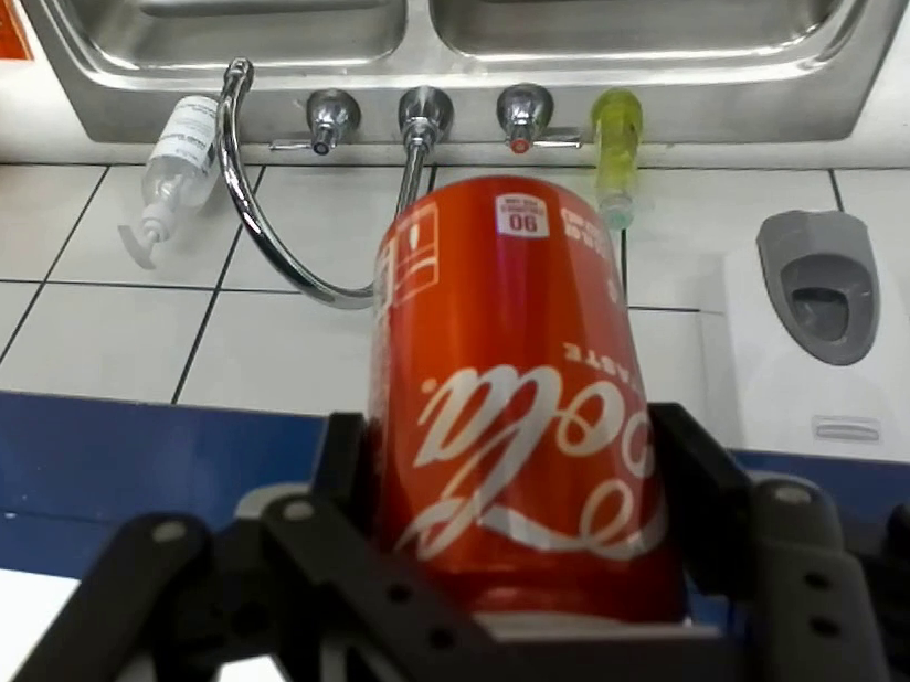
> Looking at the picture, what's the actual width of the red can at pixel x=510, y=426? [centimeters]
Roughly 5.1cm.
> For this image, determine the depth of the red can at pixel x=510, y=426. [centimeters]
Roughly 13.5cm.
